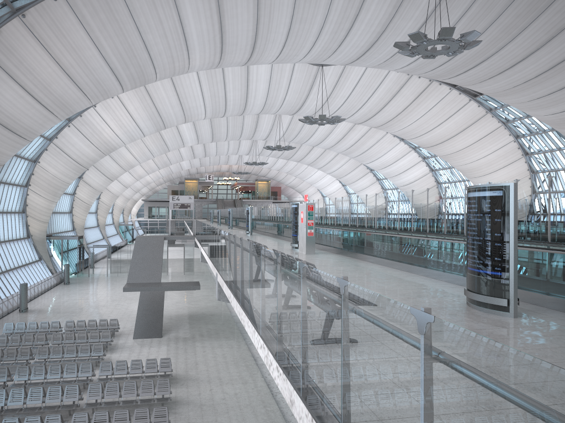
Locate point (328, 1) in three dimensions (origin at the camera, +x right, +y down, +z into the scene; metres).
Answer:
(2.47, -11.24, 26.21)

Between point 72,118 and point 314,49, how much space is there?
833 inches

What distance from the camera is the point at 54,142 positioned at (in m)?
40.6

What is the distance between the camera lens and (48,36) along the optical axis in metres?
22.9

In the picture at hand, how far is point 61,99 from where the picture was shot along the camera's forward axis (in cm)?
2674

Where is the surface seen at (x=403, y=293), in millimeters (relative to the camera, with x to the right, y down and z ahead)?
(2173, 1487, 8818)

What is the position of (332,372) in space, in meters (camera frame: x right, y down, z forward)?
(0.31, 0.99, 3.02)

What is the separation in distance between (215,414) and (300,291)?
525 inches

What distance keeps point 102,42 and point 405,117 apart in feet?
107

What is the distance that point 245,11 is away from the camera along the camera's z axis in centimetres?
2578

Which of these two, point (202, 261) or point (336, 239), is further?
point (202, 261)

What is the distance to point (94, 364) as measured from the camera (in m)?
20.7

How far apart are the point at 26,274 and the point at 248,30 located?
87.7 ft

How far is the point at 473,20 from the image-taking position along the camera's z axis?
92.6ft

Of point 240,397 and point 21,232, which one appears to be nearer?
point 240,397

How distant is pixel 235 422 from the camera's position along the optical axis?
15.0 m

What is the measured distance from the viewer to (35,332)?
82.1 ft

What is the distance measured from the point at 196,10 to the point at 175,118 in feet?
72.1

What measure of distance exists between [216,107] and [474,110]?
24.6 metres

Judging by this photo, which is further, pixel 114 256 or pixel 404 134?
pixel 404 134

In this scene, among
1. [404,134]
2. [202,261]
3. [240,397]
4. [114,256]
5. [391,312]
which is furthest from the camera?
[404,134]

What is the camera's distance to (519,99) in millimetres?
36165

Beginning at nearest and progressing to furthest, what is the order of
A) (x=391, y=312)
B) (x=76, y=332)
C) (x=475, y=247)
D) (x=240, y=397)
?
(x=391, y=312)
(x=475, y=247)
(x=240, y=397)
(x=76, y=332)
